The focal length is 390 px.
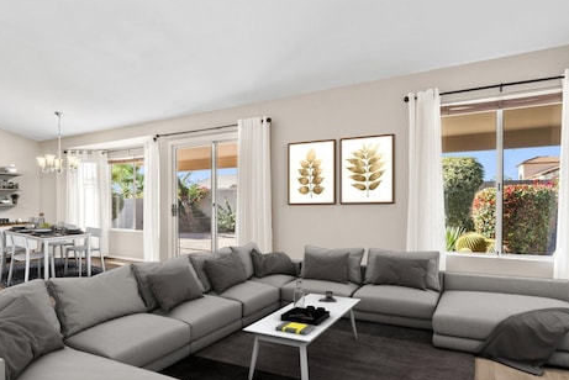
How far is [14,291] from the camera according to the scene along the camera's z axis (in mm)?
2274

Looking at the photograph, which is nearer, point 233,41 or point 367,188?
point 233,41

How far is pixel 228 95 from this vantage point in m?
5.74

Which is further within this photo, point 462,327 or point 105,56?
point 105,56

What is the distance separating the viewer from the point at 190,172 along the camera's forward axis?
6902 millimetres

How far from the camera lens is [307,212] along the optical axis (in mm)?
5556

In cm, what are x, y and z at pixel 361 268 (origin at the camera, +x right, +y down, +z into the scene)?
(86, 91, 449)

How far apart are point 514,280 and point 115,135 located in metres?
7.01

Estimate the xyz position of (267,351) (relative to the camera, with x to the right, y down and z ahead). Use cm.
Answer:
(-15, 134, 315)

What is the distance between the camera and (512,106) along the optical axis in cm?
455

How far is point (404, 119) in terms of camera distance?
496cm

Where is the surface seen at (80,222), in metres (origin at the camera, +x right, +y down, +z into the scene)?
(-4.56, 0.73, 8.21)

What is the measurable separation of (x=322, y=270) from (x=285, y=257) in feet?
1.85

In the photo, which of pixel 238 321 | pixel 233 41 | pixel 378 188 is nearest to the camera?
pixel 238 321

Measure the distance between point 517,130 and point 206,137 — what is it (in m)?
4.40

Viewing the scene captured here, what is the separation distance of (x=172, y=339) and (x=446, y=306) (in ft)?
7.79

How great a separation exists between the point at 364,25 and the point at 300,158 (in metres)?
2.13

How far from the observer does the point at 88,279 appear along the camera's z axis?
2.82 metres

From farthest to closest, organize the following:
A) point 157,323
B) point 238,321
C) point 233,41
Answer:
1. point 233,41
2. point 238,321
3. point 157,323

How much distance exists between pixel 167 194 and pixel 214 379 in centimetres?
483

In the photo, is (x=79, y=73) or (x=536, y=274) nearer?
(x=536, y=274)

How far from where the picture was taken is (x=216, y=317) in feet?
10.5

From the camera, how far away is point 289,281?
4.45 meters
